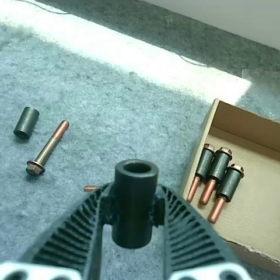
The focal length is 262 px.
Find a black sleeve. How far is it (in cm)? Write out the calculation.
Position in the image: (136, 216)
Opposite edges: (126, 248), (136, 159)
Apparent size = √((136 − 126)² + (248 − 159)²) = 90 px
Real size ≈ 4.0 cm
Depth = focal length × real size / apparent size = 262 × 4.0 / 90 = 11.6 cm
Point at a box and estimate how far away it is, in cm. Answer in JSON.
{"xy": [273, 195], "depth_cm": 31.3}
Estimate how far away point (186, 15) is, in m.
0.47
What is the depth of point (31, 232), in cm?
25.6
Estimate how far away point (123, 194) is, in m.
0.11
